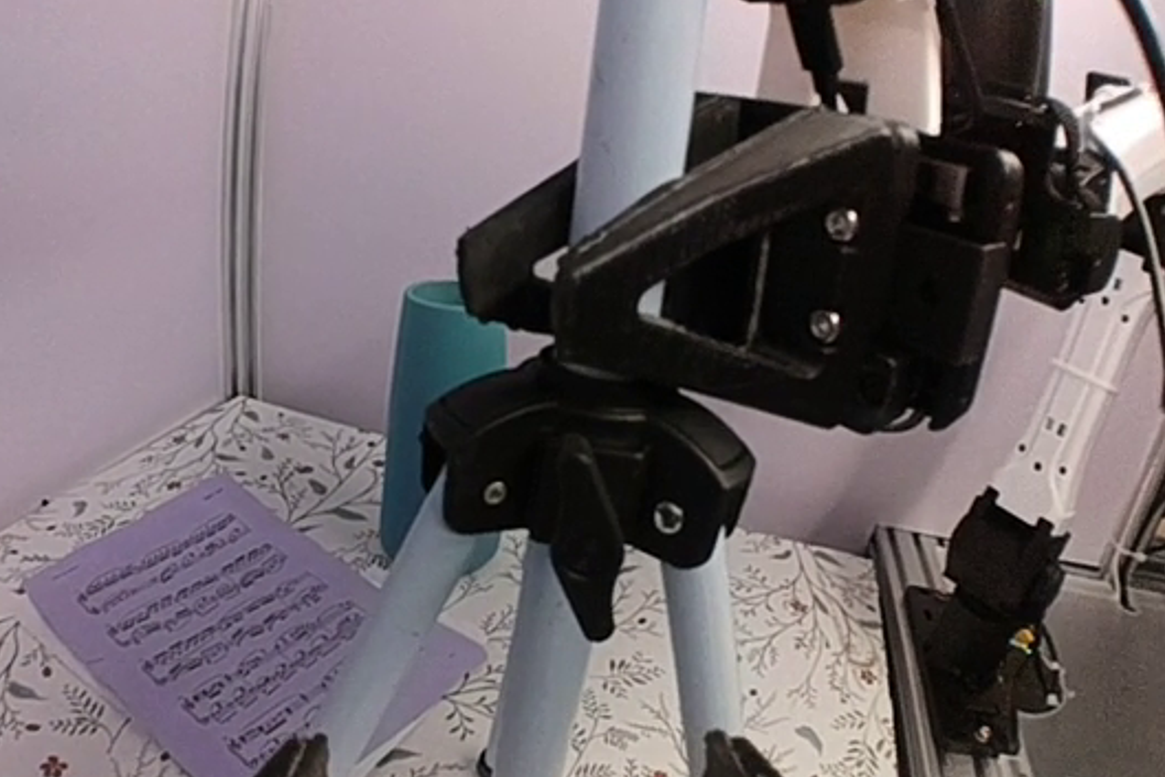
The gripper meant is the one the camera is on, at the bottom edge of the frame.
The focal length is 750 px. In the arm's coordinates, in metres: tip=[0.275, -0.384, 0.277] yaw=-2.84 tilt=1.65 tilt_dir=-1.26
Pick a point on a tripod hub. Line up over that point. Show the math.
Tripod hub: at (578, 461)
Spot straight below the gripper: below the picture
Offset right in the picture ≈ 0.007 m
Offset up in the picture ≈ 0.042 m
Picture right, in the arm's axes = (cos(yaw), sin(yaw)) = (cos(-2.84), sin(-2.84)) = (-0.955, -0.297)
Picture up, in the arm's axes = (-sin(yaw), cos(yaw)) = (0.297, -0.955)
Move = offset right × picture right + offset up × picture up = 0.007 × (-0.955, -0.297) + 0.042 × (0.297, -0.955) = (0.006, -0.042) m
New position = tip + move = (0.275, -0.384) + (0.006, -0.042) = (0.281, -0.426) m
Length of the move = √(0.006² + (-0.042)²) = 0.042 m
Lined up to begin with (within 0.02 m)? 0.042 ≥ 0.02, so no
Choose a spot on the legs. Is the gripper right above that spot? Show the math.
Legs: at (401, 626)
Spot straight below the gripper: below the picture
Offset right in the picture ≈ -0.021 m
Offset up in the picture ≈ 0.045 m
Picture right, in the arm's axes = (cos(yaw), sin(yaw)) = (cos(-2.84), sin(-2.84)) = (-0.955, -0.297)
Picture up, in the arm's axes = (-sin(yaw), cos(yaw)) = (0.297, -0.955)
Move = offset right × picture right + offset up × picture up = -0.021 × (-0.955, -0.297) + 0.045 × (0.297, -0.955) = (0.033, -0.037) m
New position = tip + move = (0.275, -0.384) + (0.033, -0.037) = (0.308, -0.421) m
Length of the move = √(0.033² + (-0.037)²) = 0.050 m
Lined up (within 0.02 m)? 0.050 ≥ 0.02, so no
